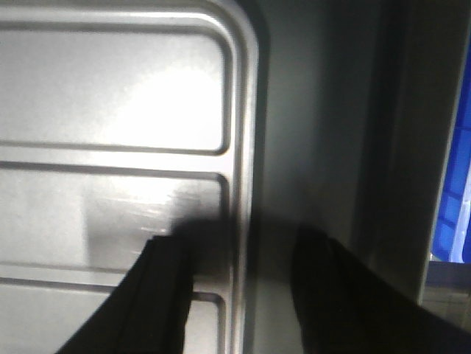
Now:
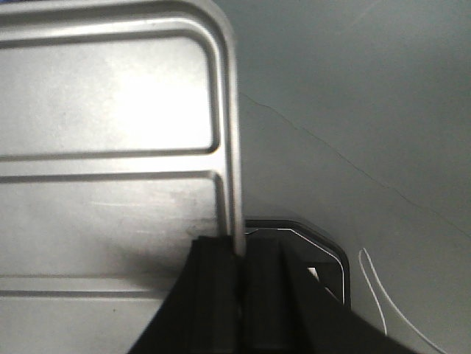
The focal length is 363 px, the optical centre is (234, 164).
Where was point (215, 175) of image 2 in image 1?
[222, 178]
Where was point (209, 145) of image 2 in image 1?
[218, 148]
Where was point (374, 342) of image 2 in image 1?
on the gripper
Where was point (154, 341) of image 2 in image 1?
on the gripper
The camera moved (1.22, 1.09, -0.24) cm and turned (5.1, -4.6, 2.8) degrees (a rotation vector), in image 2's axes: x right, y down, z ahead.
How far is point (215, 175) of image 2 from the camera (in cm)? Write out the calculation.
Match in image 1: (222, 178)
Lens distortion: small
Corrected for the turn = (222, 178) rotated by (-5.1, 4.6, -2.8) degrees = (253, 210)
Parallax in x = 253 - 215 = 38 px
Pixels from centre = 253 - 234 = 19 px
Depth = (focal length * move right - pixels from centre * move ahead) / parallax = (363 * 1.22 - 19 * (-0.24)) / 38 = (442.86 - (-4.56)) / 38 = 447.42 / 38 = 11.8 cm
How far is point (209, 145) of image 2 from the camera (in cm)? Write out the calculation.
Match in image 1: (218, 148)
Lens distortion: small
Corrected for the turn = (218, 148) rotated by (-5.1, 4.6, -2.8) degrees = (247, 180)
Parallax in x = 247 - 209 = 38 px
Pixels from centre = 247 - 234 = 13 px
Depth = (focal length * move right - pixels from centre * move ahead) / parallax = (363 * 1.22 - 13 * (-0.24)) / 38 = (442.86 - (-3.12)) / 38 = 445.98 / 38 = 11.7 cm
